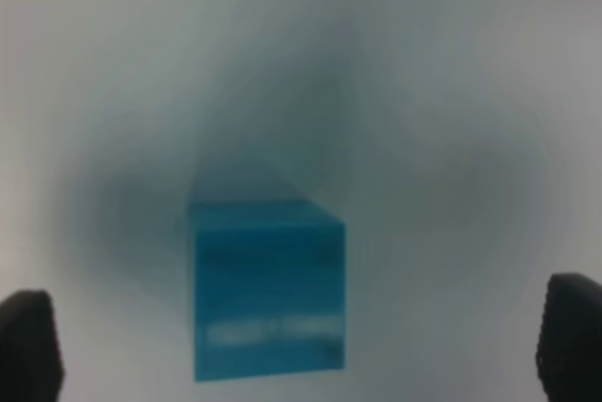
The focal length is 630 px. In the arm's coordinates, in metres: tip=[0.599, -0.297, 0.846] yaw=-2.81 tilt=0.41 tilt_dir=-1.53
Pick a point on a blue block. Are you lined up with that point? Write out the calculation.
Blue block: at (268, 262)
Going straight down, the gripper lands at: (257, 272)
Error right in the image ~ 0.003 m
Error up in the image ~ 0.002 m
Image right, in the arm's axes = (cos(yaw), sin(yaw)) = (cos(-2.81), sin(-2.81)) = (-0.946, -0.326)
Image up, in the arm's axes = (-sin(yaw), cos(yaw)) = (0.326, -0.946)
Move = error right * image right + error up * image up = 0.003 * (-0.946, -0.326) + 0.002 * (0.326, -0.946) = (-0.002, -0.003) m
New position = tip + move = (0.599, -0.297) + (-0.002, -0.003) = (0.597, -0.300) m
Length of the move = sqrt((-0.002)**2 + (-0.003)**2) = 0.004 m
Lined up (within 0.02 m)? 0.004 < 0.02, so yes
